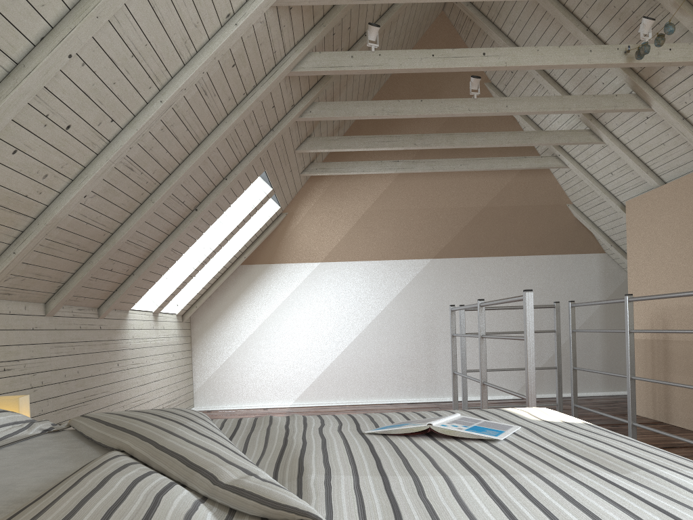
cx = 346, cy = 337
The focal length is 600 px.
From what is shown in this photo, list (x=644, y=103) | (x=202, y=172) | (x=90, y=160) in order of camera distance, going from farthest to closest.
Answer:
1. (x=644, y=103)
2. (x=202, y=172)
3. (x=90, y=160)

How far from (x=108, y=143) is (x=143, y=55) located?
36 centimetres

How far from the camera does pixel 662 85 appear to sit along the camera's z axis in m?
3.23

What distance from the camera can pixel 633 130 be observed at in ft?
12.2

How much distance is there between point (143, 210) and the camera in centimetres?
265

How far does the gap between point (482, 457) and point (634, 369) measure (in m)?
2.56

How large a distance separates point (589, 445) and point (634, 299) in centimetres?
235

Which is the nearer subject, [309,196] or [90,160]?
[90,160]

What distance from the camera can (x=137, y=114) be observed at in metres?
2.05

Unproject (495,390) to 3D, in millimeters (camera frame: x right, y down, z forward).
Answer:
(1351, 481, 5411)

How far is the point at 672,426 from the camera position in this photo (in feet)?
12.4

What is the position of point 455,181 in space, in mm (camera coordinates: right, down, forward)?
(907, -1297, 4941)

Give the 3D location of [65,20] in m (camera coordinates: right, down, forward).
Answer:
(-0.68, -0.77, 1.45)

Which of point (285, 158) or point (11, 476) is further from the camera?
point (285, 158)

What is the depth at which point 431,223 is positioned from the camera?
517 centimetres

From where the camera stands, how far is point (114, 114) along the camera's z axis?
1935mm

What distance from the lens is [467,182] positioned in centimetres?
495

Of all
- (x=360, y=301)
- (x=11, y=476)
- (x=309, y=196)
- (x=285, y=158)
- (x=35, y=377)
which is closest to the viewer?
(x=11, y=476)

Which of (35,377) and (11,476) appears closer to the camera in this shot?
(11,476)

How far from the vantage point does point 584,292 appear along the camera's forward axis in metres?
5.42

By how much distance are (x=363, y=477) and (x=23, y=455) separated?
828 mm

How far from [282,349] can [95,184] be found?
334 centimetres

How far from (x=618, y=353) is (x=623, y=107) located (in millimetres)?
2684
